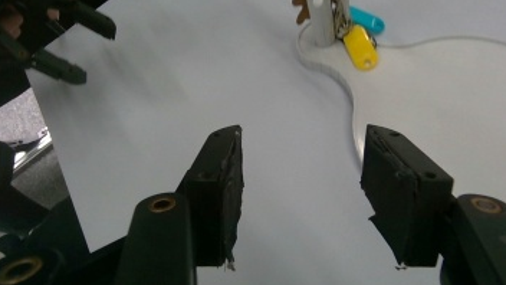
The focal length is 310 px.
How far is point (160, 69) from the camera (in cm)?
37.1
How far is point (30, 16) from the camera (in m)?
0.315
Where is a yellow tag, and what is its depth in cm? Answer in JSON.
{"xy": [358, 42], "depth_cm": 28.7}
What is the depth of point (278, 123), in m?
0.303
